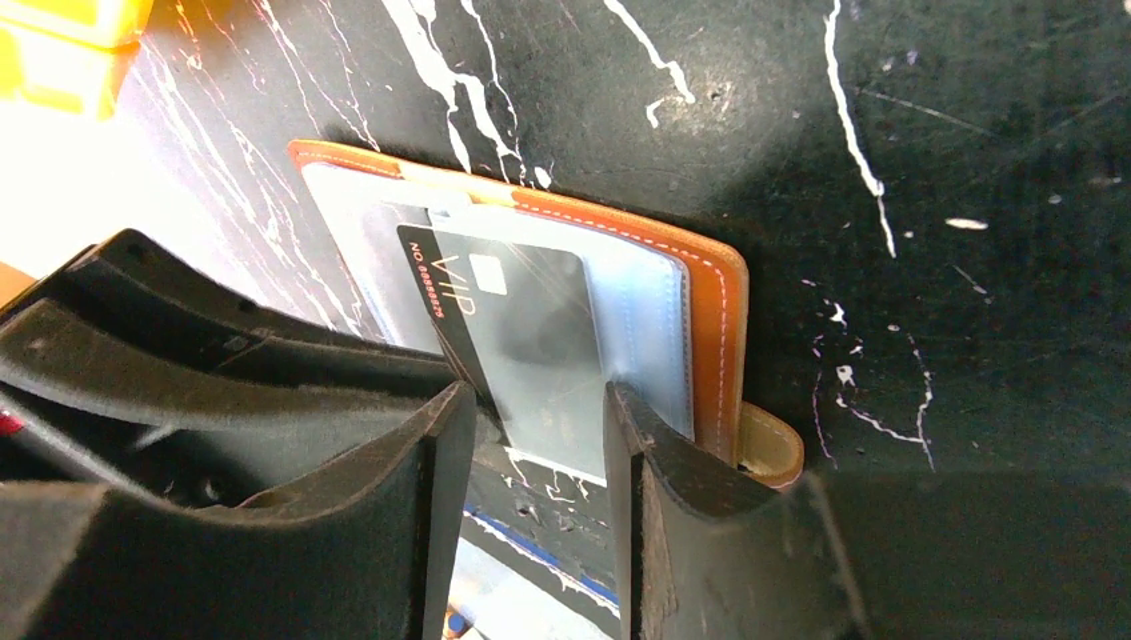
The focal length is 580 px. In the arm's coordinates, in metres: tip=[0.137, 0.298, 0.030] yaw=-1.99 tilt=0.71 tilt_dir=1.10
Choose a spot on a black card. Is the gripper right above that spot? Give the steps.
Black card: pixel (504, 292)
Where the gripper would land: (558, 373)
Error right in the picture ~ -0.017 m
Error up in the picture ~ 0.020 m
Picture right, in the arm's axes = (cos(yaw), sin(yaw)) = (cos(-1.99), sin(-1.99)) = (-0.407, -0.913)
Picture up, in the arm's axes = (-sin(yaw), cos(yaw)) = (0.913, -0.407)
Move = error right * picture right + error up * picture up = -0.017 * (-0.407, -0.913) + 0.020 * (0.913, -0.407) = (0.025, 0.007) m
New position = tip + move = (0.137, 0.298) + (0.025, 0.007) = (0.162, 0.305) m
Length of the move = sqrt(0.025**2 + 0.007**2) = 0.026 m
Lined up (within 0.02 m)? 0.026 >= 0.02, so no
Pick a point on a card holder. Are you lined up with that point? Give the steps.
Card holder: pixel (638, 276)
Where the gripper would land: (558, 373)
Error right in the picture ~ 0.018 m
Error up in the picture ~ 0.043 m
Picture right, in the arm's axes = (cos(yaw), sin(yaw)) = (cos(-1.99), sin(-1.99)) = (-0.407, -0.913)
Picture up, in the arm's axes = (-sin(yaw), cos(yaw)) = (0.913, -0.407)
Move = error right * picture right + error up * picture up = 0.018 * (-0.407, -0.913) + 0.043 * (0.913, -0.407) = (0.032, -0.034) m
New position = tip + move = (0.137, 0.298) + (0.032, -0.034) = (0.169, 0.264) m
Length of the move = sqrt(0.032**2 + (-0.034)**2) = 0.047 m
Lined up (within 0.02 m)? 0.047 >= 0.02, so no
